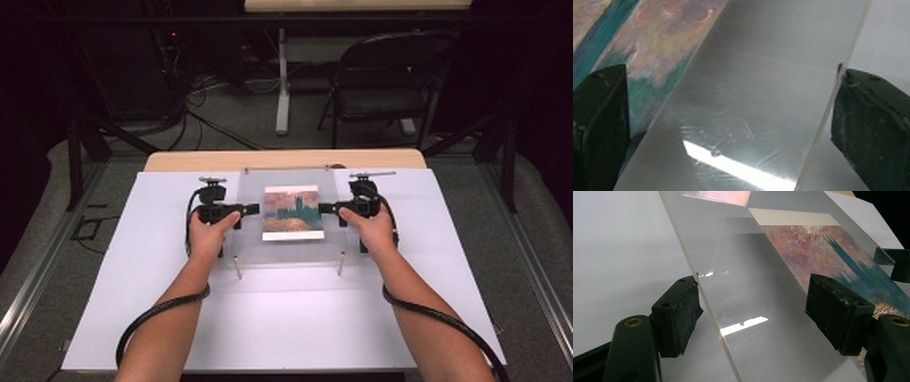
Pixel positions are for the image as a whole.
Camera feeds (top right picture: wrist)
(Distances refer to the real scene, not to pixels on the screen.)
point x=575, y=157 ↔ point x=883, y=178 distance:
0.063 meters.
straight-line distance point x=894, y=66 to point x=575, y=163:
0.113 meters.
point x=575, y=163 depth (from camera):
0.063 meters.
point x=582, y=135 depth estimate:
0.062 meters.
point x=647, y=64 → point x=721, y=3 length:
0.034 meters.
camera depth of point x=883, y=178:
0.079 meters.
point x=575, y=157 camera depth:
0.062 meters.
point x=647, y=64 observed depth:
0.118 meters.
